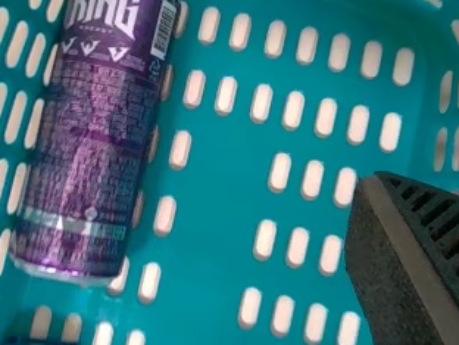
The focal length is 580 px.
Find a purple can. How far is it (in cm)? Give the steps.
Position in the image: (93, 120)
Opposite edges: (44, 108), (153, 133)
Size in the image = sqrt((153 - 44)^2 + (133 - 108)^2) = 112 px
Physical size ≈ 5.4 cm
Depth = focal length * physical size / size in the image = 580 * 5.4 / 112 = 28.0 cm
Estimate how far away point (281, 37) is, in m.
0.320
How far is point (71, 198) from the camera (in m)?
0.265
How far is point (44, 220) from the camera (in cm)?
26.6
